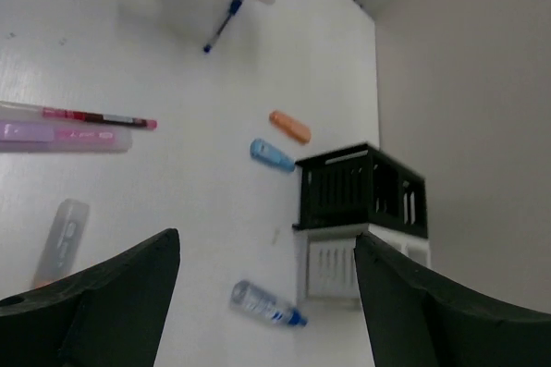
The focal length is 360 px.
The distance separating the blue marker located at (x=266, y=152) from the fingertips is 37.1 cm.
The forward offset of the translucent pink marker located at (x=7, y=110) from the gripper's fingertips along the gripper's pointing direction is 16.8 cm.
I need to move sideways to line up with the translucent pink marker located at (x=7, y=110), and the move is 22.8 cm left.
